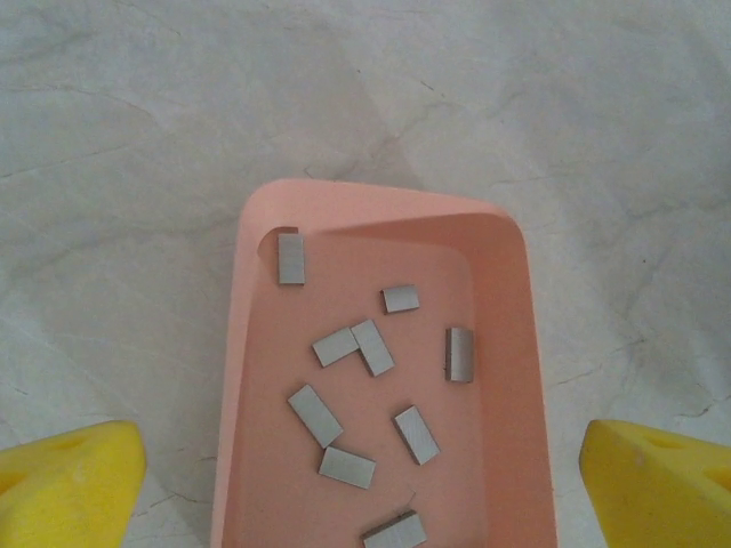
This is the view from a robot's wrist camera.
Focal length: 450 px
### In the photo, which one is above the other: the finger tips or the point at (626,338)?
the point at (626,338)

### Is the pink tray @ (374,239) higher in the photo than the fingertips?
yes

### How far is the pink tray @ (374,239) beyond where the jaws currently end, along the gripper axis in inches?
6

